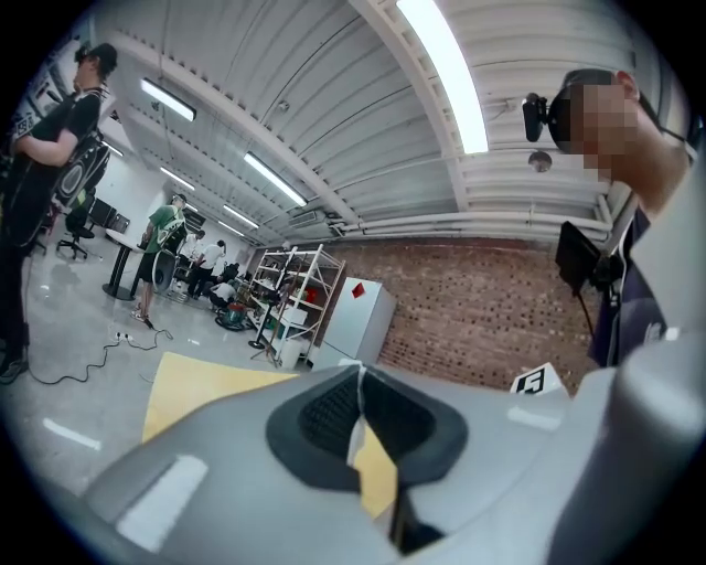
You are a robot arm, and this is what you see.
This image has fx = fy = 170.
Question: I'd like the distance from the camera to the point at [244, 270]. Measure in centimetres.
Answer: 588 cm

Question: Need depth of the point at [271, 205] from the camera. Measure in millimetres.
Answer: 3654 mm

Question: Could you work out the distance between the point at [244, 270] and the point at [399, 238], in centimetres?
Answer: 609 cm

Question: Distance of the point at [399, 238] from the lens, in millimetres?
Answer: 2598 mm

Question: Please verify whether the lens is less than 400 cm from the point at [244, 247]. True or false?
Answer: false

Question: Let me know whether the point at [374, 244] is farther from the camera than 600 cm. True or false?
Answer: false

